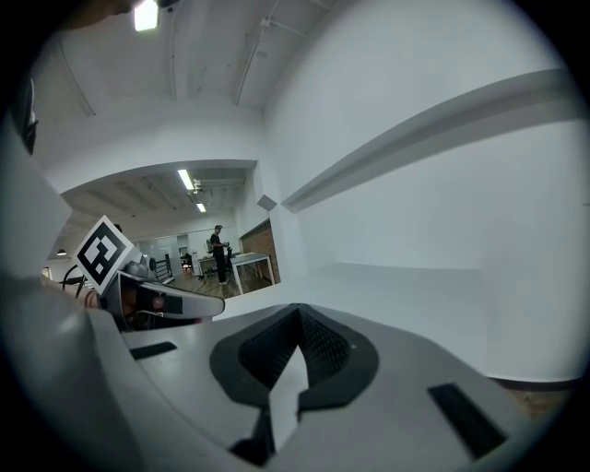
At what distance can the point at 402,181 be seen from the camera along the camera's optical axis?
0.653 meters

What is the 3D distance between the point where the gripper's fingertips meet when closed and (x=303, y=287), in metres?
0.759

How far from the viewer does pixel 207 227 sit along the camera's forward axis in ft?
19.331

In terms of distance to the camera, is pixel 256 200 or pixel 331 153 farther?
pixel 256 200

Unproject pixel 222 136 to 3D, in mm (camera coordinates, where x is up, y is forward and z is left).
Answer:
(1415, 1566, 1065)

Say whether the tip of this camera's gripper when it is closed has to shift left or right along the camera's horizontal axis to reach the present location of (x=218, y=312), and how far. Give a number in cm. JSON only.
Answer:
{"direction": "left", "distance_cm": 9.2}

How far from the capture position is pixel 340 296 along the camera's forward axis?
24.19 inches

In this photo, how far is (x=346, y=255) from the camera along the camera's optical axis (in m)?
1.165

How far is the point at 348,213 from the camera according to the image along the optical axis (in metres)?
1.054

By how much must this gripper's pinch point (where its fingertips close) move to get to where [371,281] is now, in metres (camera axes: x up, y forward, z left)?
(-0.190, 0.581, -0.405)

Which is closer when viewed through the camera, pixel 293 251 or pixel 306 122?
pixel 306 122

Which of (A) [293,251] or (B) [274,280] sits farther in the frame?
(B) [274,280]

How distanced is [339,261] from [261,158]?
1.660 metres

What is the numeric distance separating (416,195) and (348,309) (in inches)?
26.99

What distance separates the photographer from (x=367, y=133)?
0.622 metres

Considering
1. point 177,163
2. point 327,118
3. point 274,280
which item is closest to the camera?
point 327,118

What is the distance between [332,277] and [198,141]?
2285mm

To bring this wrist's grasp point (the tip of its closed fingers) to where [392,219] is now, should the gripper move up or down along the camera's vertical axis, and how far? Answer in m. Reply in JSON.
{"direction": "up", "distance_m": 0.160}

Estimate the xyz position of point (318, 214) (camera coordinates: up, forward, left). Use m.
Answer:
(0.230, 1.383, -0.207)

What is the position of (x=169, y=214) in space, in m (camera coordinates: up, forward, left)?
(1.049, 4.997, 5.942)

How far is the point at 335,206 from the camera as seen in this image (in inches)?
46.02

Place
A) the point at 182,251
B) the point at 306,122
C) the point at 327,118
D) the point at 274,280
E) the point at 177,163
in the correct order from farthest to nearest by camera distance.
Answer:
1. the point at 182,251
2. the point at 274,280
3. the point at 177,163
4. the point at 306,122
5. the point at 327,118

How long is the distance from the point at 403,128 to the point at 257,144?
1923 mm

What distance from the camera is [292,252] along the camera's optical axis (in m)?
1.841

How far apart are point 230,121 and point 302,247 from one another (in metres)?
2.162

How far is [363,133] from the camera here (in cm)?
64.1

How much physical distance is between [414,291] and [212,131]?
2.633 meters
